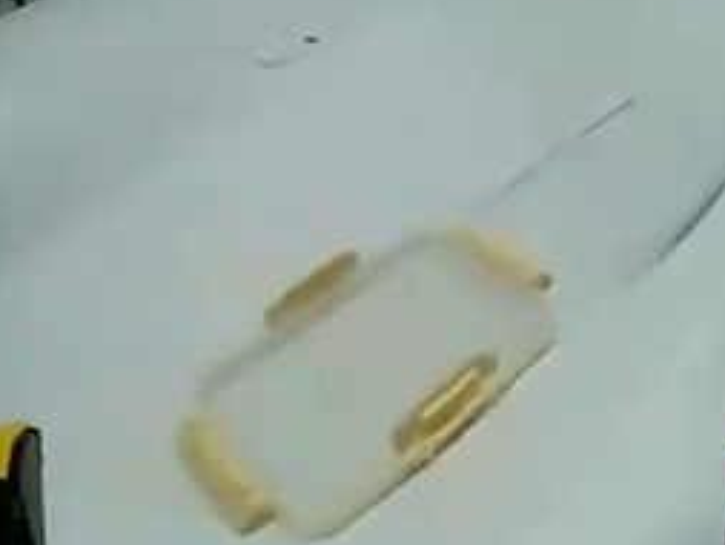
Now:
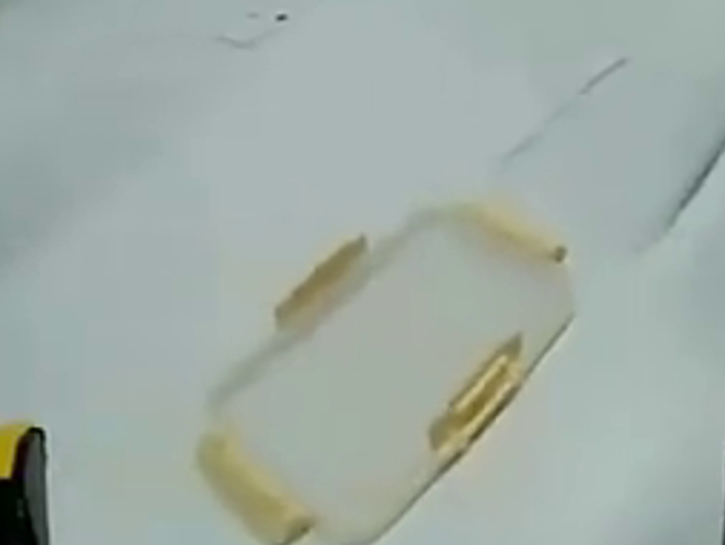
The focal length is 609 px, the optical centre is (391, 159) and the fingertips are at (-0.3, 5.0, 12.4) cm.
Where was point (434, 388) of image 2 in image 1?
[402, 397]
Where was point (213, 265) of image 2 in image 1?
[214, 267]
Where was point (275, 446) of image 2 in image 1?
[252, 439]
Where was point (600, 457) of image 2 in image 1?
[564, 475]
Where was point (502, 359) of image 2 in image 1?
[472, 374]
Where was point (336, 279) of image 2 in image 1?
[327, 288]
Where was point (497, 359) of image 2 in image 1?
[467, 374]
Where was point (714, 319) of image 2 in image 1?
[695, 353]
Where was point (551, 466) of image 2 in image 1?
[514, 479]
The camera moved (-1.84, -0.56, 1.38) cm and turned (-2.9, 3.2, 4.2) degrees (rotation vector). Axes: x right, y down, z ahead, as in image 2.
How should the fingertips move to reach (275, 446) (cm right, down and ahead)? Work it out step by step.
In image 1: (252, 439)
Lens distortion: significant, but it mostly cancels in the depth
Without the rotation = (252, 439) rotated by (2.9, -3.2, -4.2) degrees = (239, 416)
Disparity in x = 239 - 275 = -36 px
Pixels from centre = 239 - 391 = -152 px
Depth = (focal length × move right - pixels from centre × move ahead) / disparity = (609 × (-1.84) - (-152) × 1.38) / (-36) = (-1120.56 - (-209.76)) / (-36) = -910.8 / (-36) = 25.3 cm
Right of the camera ≈ -5.3 cm
Down from the camera ≈ 13.1 cm
Offset = (right, down, depth) - fingertips = (-5.3, 13.1, 25.3) - (-0.3, 5.0, 12.4) = (-5.0, 8.1, 12.9) cm
Between the fingers? no
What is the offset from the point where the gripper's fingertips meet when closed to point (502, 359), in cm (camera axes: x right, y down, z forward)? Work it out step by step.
In image 1: (472, 374)
Lens distortion: small
Without the rotation = (472, 374) rotated by (2.9, -3.2, -4.2) degrees = (451, 334)
Disparity in x = 451 - 502 = -51 px
Pixels from centre = 451 - 391 = 60 px
Depth = (focal length × move right - pixels from centre × move ahead) / disparity = (609 × (-1.84) - 60 × 1.38) / (-51) = (-1120.56 - 82.8) / (-51) = -1203.36 / (-51) = 23.6 cm
Right of the camera ≈ 4.5 cm
Down from the camera ≈ 8.1 cm
Offset = (right, down, depth) - fingertips = (4.5, 8.1, 23.6) - (-0.3, 5.0, 12.4) = (4.8, 3.1, 11.2) cm
Between the fingers? no
